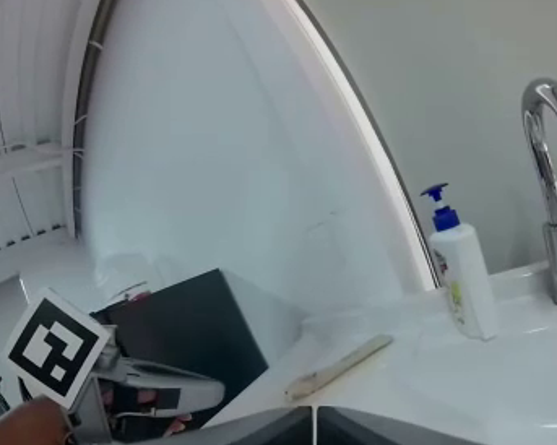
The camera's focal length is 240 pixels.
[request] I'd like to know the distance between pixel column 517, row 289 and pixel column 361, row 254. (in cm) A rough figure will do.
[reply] 27 centimetres
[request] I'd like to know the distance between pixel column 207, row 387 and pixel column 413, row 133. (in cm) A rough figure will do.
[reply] 57 centimetres
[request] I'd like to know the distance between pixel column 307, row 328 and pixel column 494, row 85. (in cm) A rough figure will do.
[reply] 65 centimetres
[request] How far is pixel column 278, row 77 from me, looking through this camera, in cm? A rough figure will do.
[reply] 50 centimetres
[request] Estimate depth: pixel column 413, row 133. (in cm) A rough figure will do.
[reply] 48 centimetres
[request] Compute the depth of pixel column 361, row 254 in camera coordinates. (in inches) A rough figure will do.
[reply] 17 inches
